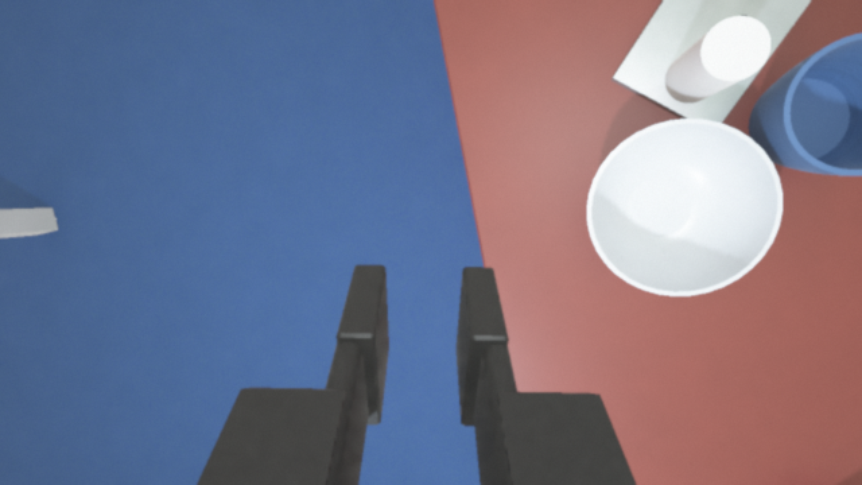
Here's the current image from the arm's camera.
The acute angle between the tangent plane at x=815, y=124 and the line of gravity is 90°.
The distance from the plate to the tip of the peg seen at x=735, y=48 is 69 millimeters.
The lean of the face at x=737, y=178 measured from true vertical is 31°.
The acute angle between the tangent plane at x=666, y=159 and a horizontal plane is 39°.
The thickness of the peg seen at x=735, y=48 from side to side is 40 millimeters.
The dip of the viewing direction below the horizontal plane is 76°.
